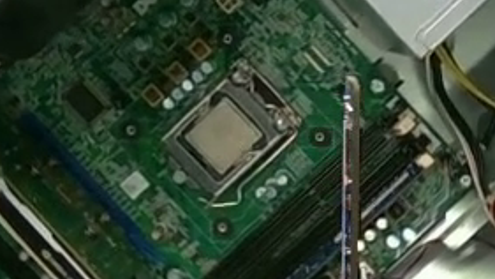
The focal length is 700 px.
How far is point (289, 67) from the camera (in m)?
0.39
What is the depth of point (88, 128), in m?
0.39
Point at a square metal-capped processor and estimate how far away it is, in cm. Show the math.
Pixel: (228, 138)
Endpoints: (186, 180), (276, 90)
Apparent size = √((276 - 186)² + (180 - 90)²) = 127 px
True size ≈ 7.0 cm
Distance from the camera = focal length · true size / apparent size = 700 · 7.0 / 127 = 38.6 cm
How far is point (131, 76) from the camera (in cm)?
39.2
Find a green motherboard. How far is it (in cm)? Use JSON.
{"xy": [122, 175], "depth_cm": 39.4}
